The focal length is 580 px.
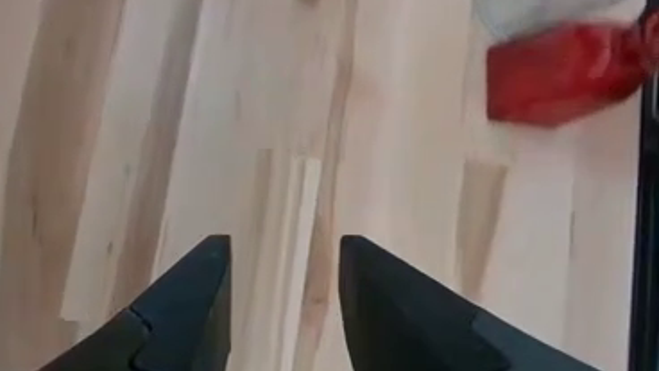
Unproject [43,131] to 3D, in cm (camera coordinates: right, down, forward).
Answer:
(-15.6, -2.9, 29.7)

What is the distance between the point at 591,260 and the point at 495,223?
0.075m

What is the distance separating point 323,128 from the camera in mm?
355

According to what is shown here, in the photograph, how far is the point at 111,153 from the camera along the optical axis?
30.9 centimetres

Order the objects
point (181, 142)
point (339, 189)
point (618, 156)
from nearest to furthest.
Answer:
point (181, 142)
point (339, 189)
point (618, 156)

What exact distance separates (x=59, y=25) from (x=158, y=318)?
0.289 metres

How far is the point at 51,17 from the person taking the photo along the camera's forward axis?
30.3 cm

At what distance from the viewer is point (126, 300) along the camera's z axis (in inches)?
12.05

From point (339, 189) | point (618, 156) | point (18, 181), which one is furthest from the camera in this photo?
point (618, 156)

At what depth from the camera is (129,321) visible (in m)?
0.068

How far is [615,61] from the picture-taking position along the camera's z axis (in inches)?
12.84

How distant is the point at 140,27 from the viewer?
32.1 centimetres

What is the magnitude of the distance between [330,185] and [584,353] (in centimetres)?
20.1

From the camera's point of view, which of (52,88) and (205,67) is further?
(205,67)

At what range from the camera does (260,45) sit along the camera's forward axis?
0.346m

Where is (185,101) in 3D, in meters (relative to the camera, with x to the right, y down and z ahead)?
(-0.084, -0.049, 0.327)

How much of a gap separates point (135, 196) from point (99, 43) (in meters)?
0.089

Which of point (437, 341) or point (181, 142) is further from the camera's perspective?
point (181, 142)

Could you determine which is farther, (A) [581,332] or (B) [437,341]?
(A) [581,332]

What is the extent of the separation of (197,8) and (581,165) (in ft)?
0.903

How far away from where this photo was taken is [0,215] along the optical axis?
0.938 feet

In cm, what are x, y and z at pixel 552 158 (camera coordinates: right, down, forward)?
(14.6, -1.8, 41.1)
